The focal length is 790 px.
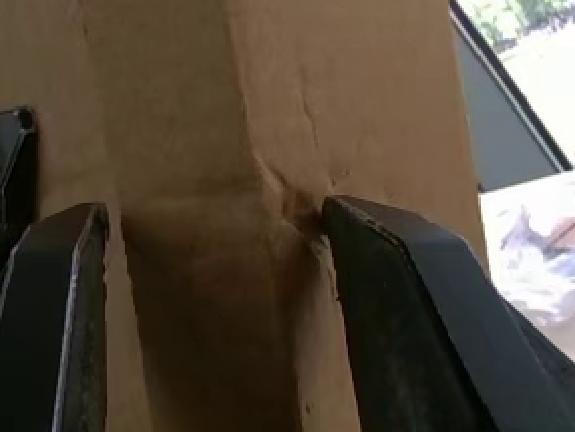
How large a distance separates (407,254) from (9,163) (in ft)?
0.309

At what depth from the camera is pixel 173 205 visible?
100 mm

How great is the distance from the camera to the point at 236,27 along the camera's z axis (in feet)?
0.321

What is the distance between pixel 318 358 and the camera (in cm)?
9.8

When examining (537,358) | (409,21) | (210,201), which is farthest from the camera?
(409,21)

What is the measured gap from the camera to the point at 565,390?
0.226 ft

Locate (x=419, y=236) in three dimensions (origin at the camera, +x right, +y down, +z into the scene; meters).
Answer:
(0.013, 0.002, 0.082)

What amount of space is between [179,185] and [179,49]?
1.8 centimetres

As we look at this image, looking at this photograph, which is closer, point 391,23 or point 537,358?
point 537,358

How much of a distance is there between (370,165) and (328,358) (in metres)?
0.030

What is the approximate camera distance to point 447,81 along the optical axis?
5.78 inches

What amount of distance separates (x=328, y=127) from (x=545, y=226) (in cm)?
58.9

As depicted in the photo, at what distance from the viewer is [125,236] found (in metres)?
0.109

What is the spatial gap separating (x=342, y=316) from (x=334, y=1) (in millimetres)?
47

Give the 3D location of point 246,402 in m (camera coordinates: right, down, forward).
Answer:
(-0.005, 0.023, 0.099)

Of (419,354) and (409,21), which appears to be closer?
(419,354)

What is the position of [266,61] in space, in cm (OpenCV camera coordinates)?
(-0.3, -2.0, 10.1)

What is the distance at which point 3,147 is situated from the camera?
0.483ft

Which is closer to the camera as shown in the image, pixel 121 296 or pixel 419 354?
pixel 419 354

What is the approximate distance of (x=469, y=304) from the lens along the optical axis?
0.073 m

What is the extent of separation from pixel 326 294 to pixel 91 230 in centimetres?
3.0

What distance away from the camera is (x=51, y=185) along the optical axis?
138 millimetres

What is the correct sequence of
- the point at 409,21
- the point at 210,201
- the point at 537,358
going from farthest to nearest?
the point at 409,21 > the point at 210,201 > the point at 537,358
